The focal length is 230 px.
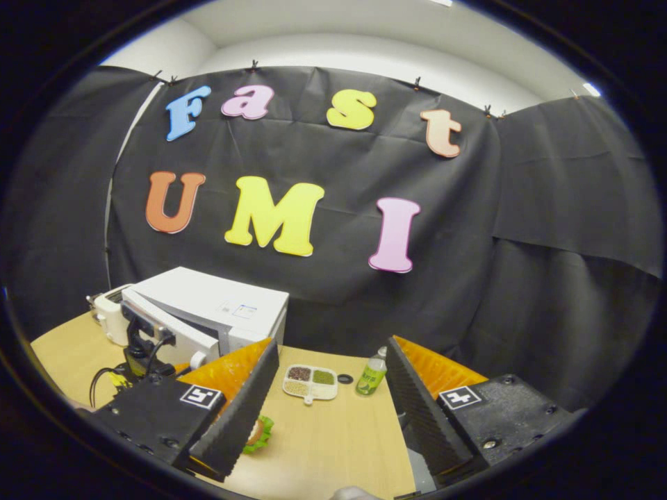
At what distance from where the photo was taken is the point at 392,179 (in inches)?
31.92

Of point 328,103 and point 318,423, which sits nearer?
point 318,423

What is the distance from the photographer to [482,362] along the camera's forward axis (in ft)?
2.136

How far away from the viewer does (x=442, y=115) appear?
766mm

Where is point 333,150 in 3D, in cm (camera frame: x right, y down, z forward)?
(0.4, -44.4, 80.0)

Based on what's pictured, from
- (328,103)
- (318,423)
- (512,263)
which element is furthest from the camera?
(328,103)

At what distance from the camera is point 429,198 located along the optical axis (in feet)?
2.619

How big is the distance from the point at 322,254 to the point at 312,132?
0.561 metres

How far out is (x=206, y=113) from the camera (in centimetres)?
71.5

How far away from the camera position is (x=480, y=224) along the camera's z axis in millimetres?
804

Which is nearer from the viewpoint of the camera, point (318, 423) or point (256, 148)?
point (318, 423)

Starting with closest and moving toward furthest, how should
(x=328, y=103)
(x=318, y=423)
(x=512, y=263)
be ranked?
1. (x=318, y=423)
2. (x=512, y=263)
3. (x=328, y=103)

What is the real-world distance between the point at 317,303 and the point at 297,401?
444 millimetres

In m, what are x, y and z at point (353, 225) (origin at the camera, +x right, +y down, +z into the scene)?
(0.074, -0.104, 0.827)

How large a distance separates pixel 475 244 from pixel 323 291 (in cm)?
67.2

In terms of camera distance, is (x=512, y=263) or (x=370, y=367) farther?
(x=512, y=263)

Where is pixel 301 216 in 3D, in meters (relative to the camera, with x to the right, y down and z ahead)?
(-0.118, -0.144, 0.829)

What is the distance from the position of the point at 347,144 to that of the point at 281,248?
0.534m

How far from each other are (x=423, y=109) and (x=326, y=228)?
31.10 inches

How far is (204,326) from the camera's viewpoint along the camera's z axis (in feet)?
1.353

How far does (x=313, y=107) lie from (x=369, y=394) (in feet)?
3.922

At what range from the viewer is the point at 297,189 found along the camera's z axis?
32.32 inches

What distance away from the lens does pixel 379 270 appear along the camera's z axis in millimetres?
831
